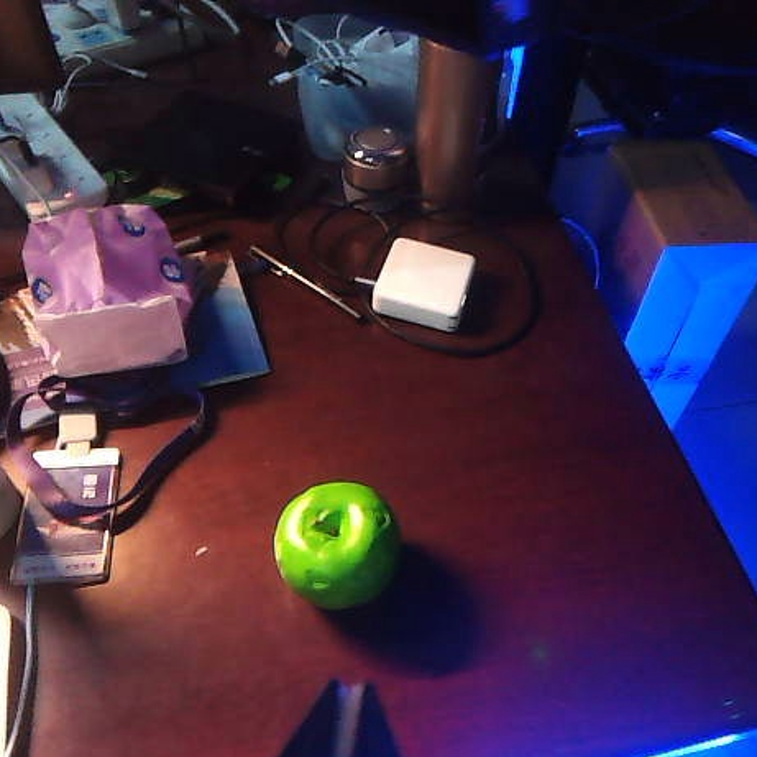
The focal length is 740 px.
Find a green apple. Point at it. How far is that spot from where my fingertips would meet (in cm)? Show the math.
Where the fingertips would meet: pixel (348, 694), depth ≈ 9.5 cm
Green apple: pixel (335, 542), depth ≈ 46.3 cm
Forward = object depth - fingertip depth = 46.3 - 9.5 = 36.8 cm
Right of the fingertips ≈ -4.4 cm
Down from the fingertips ≈ 5.3 cm
Straight-line distance = √(forward² + right² + down²) = √(36.8² + (-4.4)² + 5.3²) = 37.4 cm
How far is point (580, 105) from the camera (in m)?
2.188
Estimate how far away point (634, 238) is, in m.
0.763
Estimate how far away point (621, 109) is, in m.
1.977
